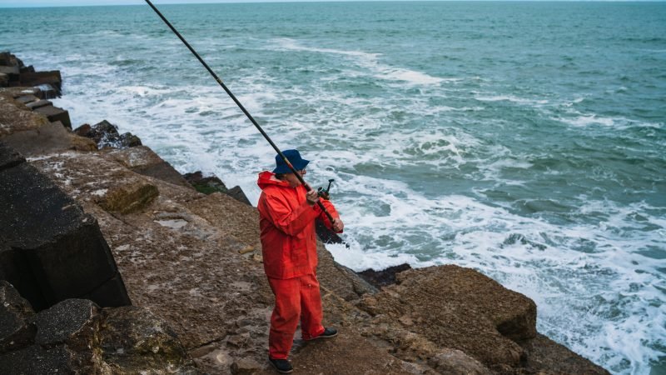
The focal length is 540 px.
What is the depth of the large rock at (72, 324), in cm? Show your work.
Opposite edges: (35, 324), (100, 324)
Actual size ≈ 29.2 cm
Size in pixels = 100 - 35 = 65 px
Distance from the camera = focal length * actual size / size in pixels = 540 * 29.2 / 65 = 242.6 cm
